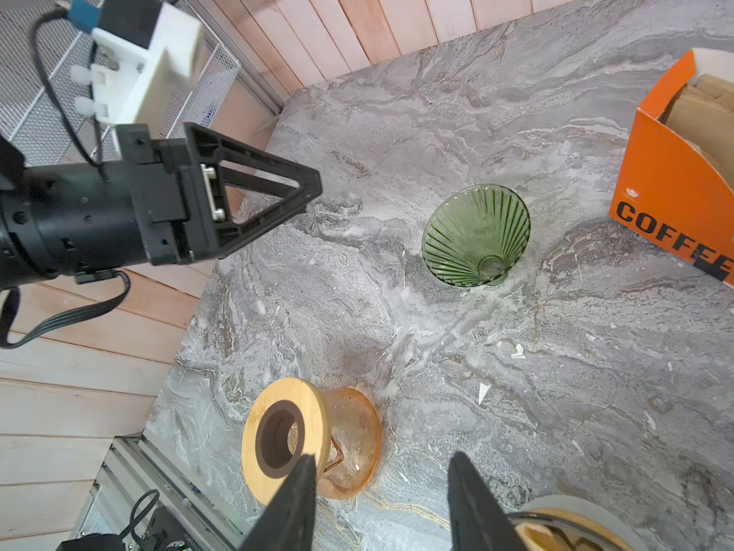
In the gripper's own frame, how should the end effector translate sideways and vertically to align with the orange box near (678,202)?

Shift 21.7 centimetres to the right and 3.3 centimetres up.

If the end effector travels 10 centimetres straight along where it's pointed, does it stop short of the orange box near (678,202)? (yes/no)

Yes.

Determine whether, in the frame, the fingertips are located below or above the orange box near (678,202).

The fingertips appear below the orange box near (678,202) in the frame.

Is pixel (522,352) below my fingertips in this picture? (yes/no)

No.

